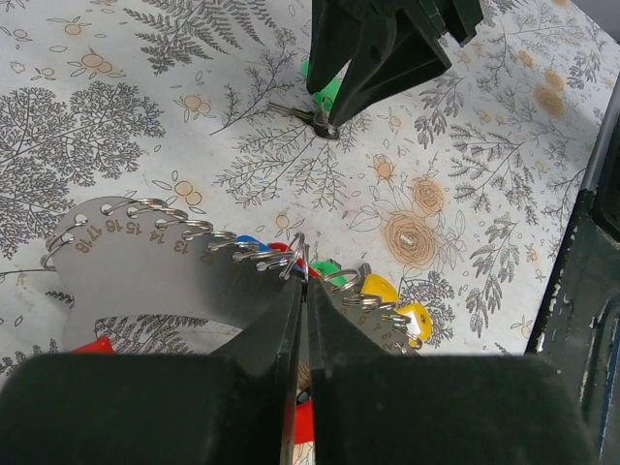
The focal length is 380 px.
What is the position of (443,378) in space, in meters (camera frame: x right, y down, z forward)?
(0.011, 0.012, 0.033)

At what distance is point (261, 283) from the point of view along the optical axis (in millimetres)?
149

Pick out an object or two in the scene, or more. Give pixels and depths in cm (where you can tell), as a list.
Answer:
- keyring (136,262)
- green key (326,94): 26.2 cm

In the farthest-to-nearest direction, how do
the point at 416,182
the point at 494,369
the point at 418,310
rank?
the point at 416,182, the point at 418,310, the point at 494,369

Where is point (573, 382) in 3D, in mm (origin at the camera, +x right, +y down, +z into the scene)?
(178, 99, 254)

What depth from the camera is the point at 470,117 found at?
324 millimetres

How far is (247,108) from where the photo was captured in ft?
0.801

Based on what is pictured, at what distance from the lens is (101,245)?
14.1 cm

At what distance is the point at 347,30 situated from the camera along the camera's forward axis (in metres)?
0.218

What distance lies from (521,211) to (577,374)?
4.90 inches

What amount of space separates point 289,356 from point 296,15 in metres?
0.295

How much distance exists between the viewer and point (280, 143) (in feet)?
0.796

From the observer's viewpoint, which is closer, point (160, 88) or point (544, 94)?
point (160, 88)

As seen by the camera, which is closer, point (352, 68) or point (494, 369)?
point (494, 369)

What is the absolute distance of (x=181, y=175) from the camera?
0.211 metres

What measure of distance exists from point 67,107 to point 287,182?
12.7 cm

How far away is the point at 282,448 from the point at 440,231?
22.1 cm

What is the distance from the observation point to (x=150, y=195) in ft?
0.657
